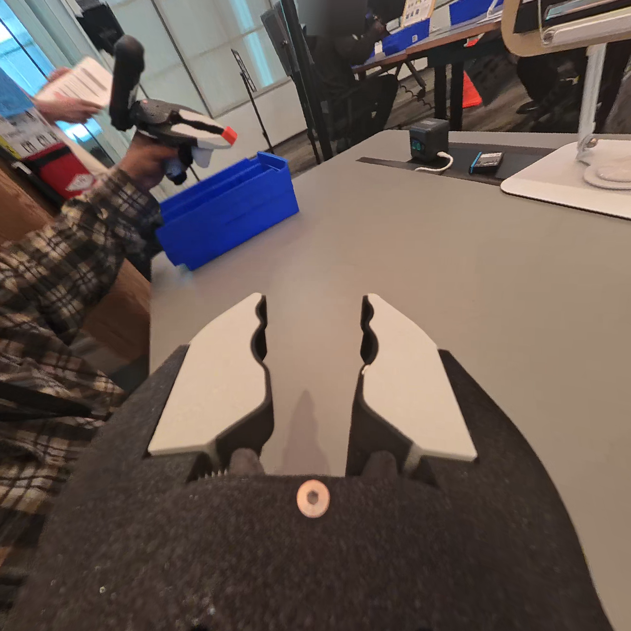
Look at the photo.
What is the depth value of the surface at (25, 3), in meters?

I'd say 2.835m.

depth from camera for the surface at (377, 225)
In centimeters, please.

It's roughly 43.7cm from the lens.

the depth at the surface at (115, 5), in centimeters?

It's 328.7cm away.

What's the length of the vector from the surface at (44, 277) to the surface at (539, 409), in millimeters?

Approximately 643mm.

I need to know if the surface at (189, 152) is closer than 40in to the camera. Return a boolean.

true

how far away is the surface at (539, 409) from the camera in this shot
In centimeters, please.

Roughly 19.2cm from the viewpoint.

